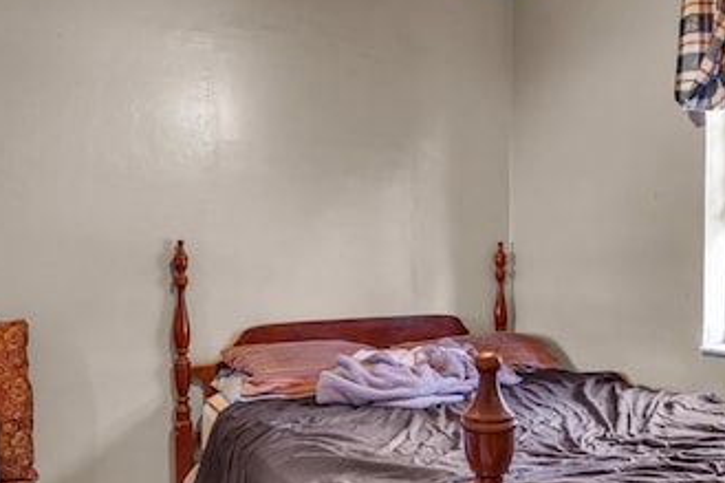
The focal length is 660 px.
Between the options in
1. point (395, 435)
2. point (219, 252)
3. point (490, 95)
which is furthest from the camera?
point (490, 95)

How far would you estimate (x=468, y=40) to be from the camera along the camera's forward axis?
322 cm

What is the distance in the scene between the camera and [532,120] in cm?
317

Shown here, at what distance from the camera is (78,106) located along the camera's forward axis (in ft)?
8.29

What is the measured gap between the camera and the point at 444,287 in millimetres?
3111

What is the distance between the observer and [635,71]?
8.45ft

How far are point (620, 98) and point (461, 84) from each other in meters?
0.81

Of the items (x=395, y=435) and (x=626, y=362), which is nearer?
(x=395, y=435)

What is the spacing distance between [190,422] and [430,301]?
1.18 m

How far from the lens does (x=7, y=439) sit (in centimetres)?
217

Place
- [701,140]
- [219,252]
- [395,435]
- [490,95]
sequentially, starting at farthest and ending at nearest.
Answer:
[490,95]
[219,252]
[701,140]
[395,435]

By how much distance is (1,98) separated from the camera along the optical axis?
244 centimetres

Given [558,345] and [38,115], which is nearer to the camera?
[38,115]

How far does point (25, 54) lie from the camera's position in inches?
97.3

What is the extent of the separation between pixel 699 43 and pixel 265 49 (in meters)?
1.66

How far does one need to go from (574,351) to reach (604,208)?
0.66m

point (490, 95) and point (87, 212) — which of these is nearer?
point (87, 212)

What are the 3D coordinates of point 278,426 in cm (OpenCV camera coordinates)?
(-24, 55, 194)

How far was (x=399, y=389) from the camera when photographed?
7.40 ft

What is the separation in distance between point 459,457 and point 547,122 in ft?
6.24

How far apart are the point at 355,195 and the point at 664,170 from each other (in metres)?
1.28

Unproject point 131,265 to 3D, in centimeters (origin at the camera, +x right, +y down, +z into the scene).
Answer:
(-87, 10, 257)

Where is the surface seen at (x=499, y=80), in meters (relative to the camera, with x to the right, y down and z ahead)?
(0.69, -0.80, 3.29)
